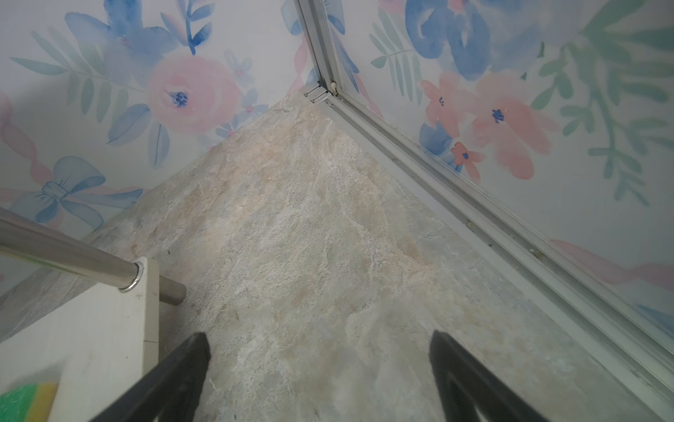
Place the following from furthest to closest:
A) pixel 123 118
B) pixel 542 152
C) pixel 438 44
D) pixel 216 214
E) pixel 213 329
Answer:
pixel 123 118, pixel 216 214, pixel 213 329, pixel 438 44, pixel 542 152

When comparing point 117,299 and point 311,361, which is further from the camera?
point 117,299

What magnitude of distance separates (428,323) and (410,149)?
23.7cm

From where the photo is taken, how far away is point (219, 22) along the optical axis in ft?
1.19

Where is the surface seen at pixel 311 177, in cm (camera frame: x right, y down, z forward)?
(-1.1, -4.3, 33.0)

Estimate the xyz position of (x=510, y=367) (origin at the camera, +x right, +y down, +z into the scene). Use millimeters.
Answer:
(142, 108, 174)

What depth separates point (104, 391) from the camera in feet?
0.62

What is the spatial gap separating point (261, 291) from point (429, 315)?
0.17 meters

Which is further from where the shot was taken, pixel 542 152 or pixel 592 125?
pixel 542 152

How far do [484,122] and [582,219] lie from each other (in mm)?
111

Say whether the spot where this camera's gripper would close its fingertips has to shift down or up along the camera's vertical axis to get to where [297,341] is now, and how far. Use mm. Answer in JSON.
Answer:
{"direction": "down", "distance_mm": 68}

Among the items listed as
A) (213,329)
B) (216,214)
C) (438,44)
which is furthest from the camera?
(216,214)

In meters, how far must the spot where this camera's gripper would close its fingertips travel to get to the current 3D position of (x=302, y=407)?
0.15

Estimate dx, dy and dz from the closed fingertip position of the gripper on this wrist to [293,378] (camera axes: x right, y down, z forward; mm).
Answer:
(-22, 92, 120)

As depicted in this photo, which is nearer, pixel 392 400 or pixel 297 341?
pixel 392 400

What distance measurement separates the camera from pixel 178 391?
0.07 metres

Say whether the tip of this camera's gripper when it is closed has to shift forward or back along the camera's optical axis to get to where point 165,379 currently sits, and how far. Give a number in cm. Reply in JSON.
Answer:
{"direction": "back", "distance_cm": 2.4}

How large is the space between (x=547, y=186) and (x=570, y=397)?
0.15m

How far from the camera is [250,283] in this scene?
276 millimetres

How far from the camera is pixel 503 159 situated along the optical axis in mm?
236

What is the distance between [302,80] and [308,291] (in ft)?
1.28

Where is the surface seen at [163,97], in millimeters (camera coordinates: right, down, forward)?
(-254, -174, 386)

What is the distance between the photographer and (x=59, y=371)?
21.5 cm

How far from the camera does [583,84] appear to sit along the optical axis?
0.498ft

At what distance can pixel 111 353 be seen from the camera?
0.21m

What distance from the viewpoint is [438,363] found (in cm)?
8.8

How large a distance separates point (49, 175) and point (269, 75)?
0.39 metres
